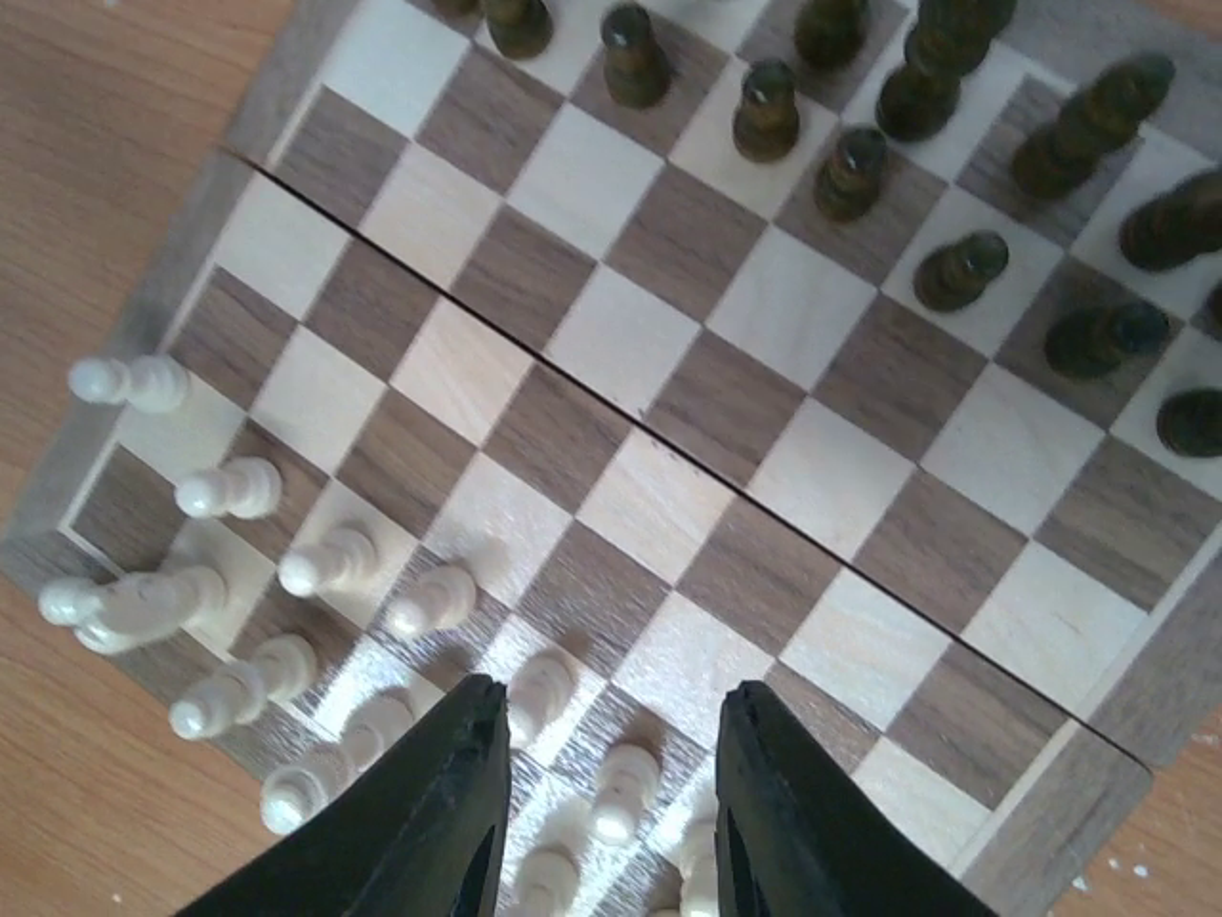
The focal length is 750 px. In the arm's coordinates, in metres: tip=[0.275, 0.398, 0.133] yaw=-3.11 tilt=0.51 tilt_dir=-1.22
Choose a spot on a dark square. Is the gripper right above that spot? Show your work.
Dark square: at (898, 381)
Spot straight below the gripper: (688, 585)
Offset right in the picture: about 0.051 m
Offset up in the picture: about 0.049 m
Picture right, in the arm's axes = (cos(yaw), sin(yaw)) = (cos(-3.11), sin(-3.11)) = (-1.000, -0.032)
Picture up, in the arm's axes = (-sin(yaw), cos(yaw)) = (0.032, -1.000)
Move = offset right * picture right + offset up * picture up = 0.051 * (-1.000, -0.032) + 0.049 * (0.032, -1.000) = (-0.049, -0.051) m
Goal = tip + move = (0.275, 0.398) + (-0.049, -0.051) = (0.226, 0.347) m
Length of the move = sqrt((-0.049)^2 + (-0.051)^2) = 0.071 m
Lined up (within 0.02 m)? 0.071 >= 0.02, so no
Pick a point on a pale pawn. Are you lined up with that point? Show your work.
Pale pawn: at (149, 383)
Spot straight below the gripper: (688, 585)
Offset right in the picture: about -0.141 m
Offset up in the picture: about 0.053 m
Picture right, in the arm's axes = (cos(yaw), sin(yaw)) = (cos(-3.11), sin(-3.11)) = (-1.000, -0.032)
Picture up, in the arm's axes = (-sin(yaw), cos(yaw)) = (0.032, -1.000)
Move = offset right * picture right + offset up * picture up = -0.141 * (-1.000, -0.032) + 0.053 * (0.032, -1.000) = (0.143, -0.048) m
Goal = tip + move = (0.275, 0.398) + (0.143, -0.048) = (0.418, 0.350) m
Length of the move = sqrt(0.143^2 + (-0.048)^2) = 0.151 m
Lined up (within 0.02 m)? 0.151 >= 0.02, so no
